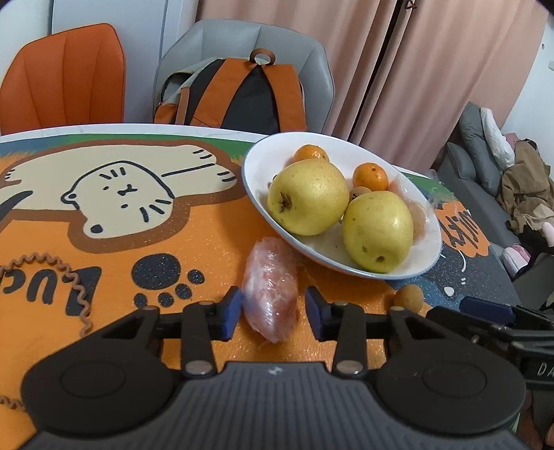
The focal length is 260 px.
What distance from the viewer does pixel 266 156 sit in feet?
0.823

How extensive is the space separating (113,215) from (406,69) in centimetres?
161.4

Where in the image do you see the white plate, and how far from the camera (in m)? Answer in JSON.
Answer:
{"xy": [250, 173], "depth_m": 0.216}

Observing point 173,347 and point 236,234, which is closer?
point 173,347

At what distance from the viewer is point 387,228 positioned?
0.170 metres

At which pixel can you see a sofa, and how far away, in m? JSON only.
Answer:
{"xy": [485, 166], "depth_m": 1.376}

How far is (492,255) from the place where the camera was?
0.299m

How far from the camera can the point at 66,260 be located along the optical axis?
0.504 feet

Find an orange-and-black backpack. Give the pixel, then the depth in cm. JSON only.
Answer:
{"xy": [239, 93], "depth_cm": 52.1}

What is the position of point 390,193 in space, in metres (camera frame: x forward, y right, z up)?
(0.187, 0.092, 0.029)

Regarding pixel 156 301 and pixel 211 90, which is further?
pixel 211 90

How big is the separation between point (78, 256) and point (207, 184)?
143 millimetres

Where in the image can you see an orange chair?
[62,76]

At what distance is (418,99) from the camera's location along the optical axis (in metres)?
1.303

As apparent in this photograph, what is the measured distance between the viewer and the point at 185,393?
0.160ft

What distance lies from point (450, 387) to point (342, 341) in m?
0.037

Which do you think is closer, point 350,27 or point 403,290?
point 403,290

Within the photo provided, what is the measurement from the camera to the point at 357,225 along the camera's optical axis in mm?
177

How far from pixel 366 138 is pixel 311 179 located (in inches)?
60.78

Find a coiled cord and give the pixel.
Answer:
[74, 287]

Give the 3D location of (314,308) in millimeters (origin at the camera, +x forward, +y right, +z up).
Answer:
(115, 19, -36)

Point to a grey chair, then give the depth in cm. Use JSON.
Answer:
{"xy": [312, 69], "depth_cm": 57.6}

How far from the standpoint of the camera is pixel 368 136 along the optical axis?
58.74 inches
